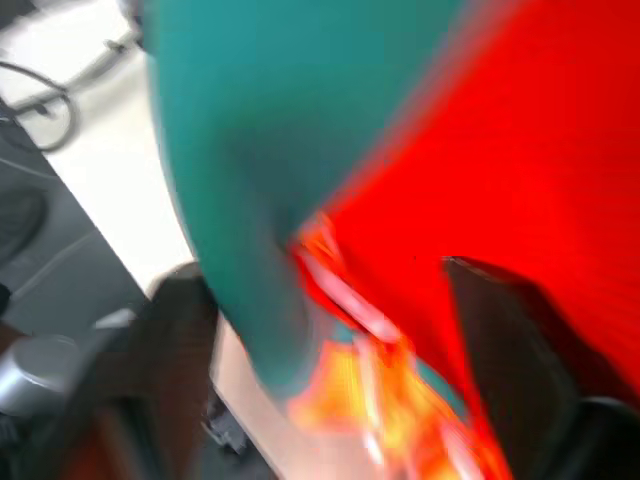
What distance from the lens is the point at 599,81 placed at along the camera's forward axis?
0.551ft

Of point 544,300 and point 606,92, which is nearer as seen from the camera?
point 544,300

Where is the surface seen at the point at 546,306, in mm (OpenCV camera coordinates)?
(41, 12, 70)

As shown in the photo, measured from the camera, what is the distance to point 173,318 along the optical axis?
6.8cm

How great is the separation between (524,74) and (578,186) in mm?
56

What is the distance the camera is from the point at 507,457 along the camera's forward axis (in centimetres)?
7.1

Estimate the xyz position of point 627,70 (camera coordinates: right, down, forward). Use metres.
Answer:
(0.130, -0.071, 0.162)

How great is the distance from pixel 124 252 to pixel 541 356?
0.30 meters

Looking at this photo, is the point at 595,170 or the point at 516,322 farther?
the point at 595,170

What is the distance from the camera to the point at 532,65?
17.4 cm

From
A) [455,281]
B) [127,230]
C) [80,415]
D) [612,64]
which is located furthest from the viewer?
[127,230]

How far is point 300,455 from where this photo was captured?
0.20 metres

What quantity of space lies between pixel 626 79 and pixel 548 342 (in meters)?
0.16

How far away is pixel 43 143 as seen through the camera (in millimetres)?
390

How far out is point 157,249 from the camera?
0.974 feet

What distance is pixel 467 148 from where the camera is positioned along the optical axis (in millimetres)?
191

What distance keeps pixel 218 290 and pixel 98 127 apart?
383mm

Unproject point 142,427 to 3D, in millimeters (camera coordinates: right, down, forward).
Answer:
(-27, 30, 62)

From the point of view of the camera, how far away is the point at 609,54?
16.4cm

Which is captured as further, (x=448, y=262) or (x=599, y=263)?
(x=599, y=263)

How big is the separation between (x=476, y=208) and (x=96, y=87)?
412mm

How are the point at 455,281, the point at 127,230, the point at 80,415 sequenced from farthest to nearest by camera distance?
1. the point at 127,230
2. the point at 455,281
3. the point at 80,415

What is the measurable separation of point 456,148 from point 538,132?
3.6 centimetres
